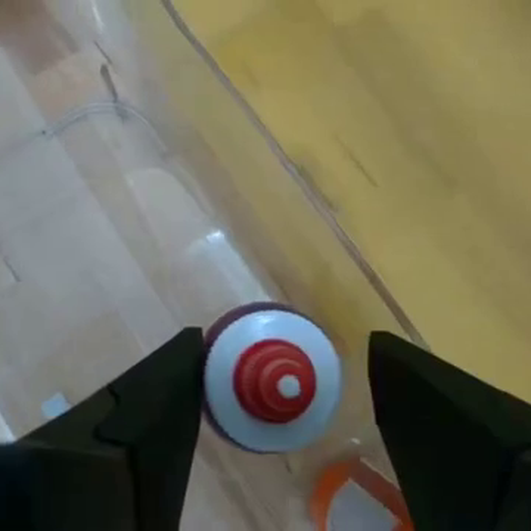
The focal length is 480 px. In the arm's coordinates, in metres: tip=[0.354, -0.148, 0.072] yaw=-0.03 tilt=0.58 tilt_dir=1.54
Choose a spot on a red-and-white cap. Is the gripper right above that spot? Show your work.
Red-and-white cap: at (272, 378)
Spot straight below the gripper: (289, 349)
Offset right in the picture ≈ -0.006 m
Offset up in the picture ≈ -0.006 m
Picture right, in the arm's axes = (cos(yaw), sin(yaw)) = (cos(-0.03), sin(-0.03)) = (1.000, -0.030)
Picture up, in the arm's axes = (-sin(yaw), cos(yaw)) = (0.030, 1.000)
Move = offset right × picture right + offset up × picture up = -0.006 × (1.000, -0.030) + (-0.006) × (0.030, 1.000) = (-0.006, -0.006) m
Target = tip + move = (0.354, -0.148) + (-0.006, -0.006) = (0.348, -0.154) m
Length of the move = √((-0.006)² + (-0.006)²) = 0.008 m
Lined up (within 0.02 m)? 0.008 < 0.02, so yes
